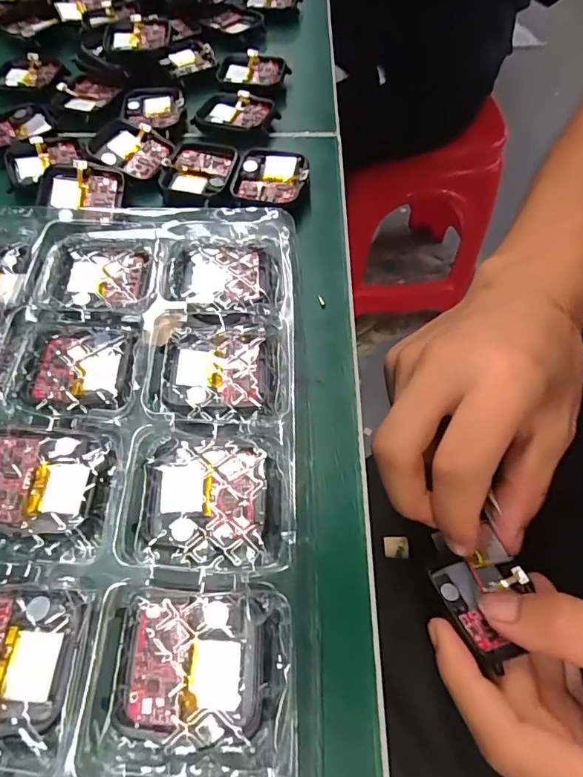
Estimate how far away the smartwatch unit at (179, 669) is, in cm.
13.7
